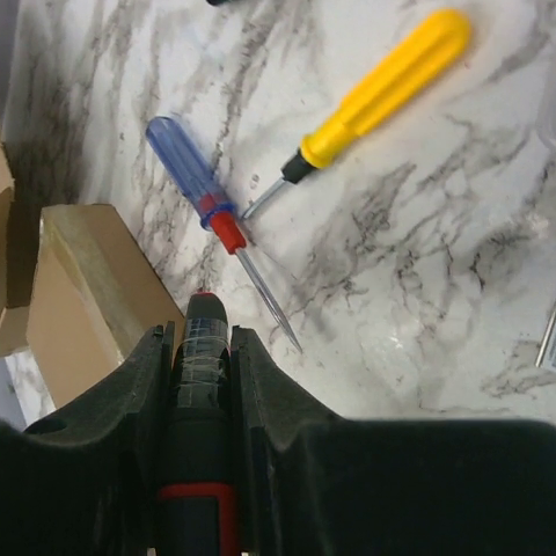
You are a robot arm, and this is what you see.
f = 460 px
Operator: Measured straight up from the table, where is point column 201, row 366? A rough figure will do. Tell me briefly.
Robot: Its height is 122 millimetres.
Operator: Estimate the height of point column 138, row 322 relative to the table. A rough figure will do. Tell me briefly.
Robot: Its height is 40 millimetres.
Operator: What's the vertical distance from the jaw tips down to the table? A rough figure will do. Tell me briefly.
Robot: The tips are 106 millimetres up.
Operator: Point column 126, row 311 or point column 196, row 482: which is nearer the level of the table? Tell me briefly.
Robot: Point column 126, row 311 is lower.
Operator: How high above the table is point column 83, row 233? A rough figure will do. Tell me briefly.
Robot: Its height is 44 millimetres.
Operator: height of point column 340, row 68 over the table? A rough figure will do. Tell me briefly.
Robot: It's 0 millimetres up.
